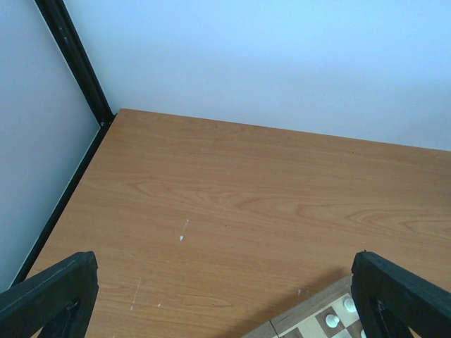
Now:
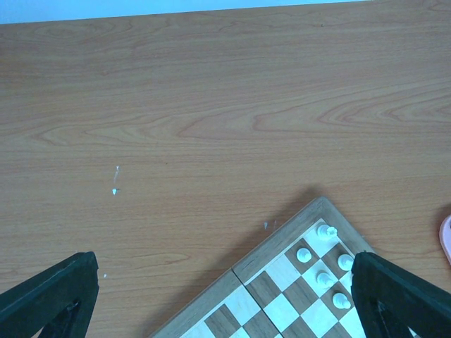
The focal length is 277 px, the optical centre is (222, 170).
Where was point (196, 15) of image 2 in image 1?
[263, 129]
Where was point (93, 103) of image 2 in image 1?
[179, 171]
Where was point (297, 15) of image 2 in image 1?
[335, 143]
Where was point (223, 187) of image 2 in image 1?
[268, 253]
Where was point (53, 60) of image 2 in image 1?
[157, 137]
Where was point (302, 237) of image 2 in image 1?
[331, 306]
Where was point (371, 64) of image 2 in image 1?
[390, 186]
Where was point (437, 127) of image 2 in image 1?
[444, 243]
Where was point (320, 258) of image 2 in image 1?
[345, 327]
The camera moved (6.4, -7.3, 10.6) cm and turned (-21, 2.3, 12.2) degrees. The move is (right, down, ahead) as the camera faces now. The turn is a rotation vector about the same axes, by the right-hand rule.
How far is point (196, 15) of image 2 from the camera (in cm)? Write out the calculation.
Same point in image 1: (263, 129)
Lens distortion: small
Corrected for the turn = (263, 129) rotated by (21, -2.3, -12.2) degrees = (234, 7)
Parallax in x = 234 − 196 = 38 px
Pixels from centre = 234 − 222 = 12 px
Depth = (focal length × move right − pixels from centre × move ahead) ÷ parallax = (277 × 6.4 − 12 × 10.6) ÷ 38 = (1772.8 − 127.2) ÷ 38 = 1645.6 ÷ 38 = 43.3 cm
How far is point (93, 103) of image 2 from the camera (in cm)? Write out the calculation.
Same point in image 1: (179, 171)
Lens distortion: small
Corrected for the turn = (179, 171) rotated by (21, -2.3, -12.2) degrees = (154, 77)
Parallax in x = 154 − 93 = 61 px
Pixels from centre = 154 − 222 = -68 px
Depth = (focal length × move right − pixels from centre × move ahead) ÷ parallax = (277 × 6.4 − (-68) × 10.6) ÷ 61 = (1772.8 − (-720.8)) ÷ 61 = 2493.6 ÷ 61 = 40.9 cm
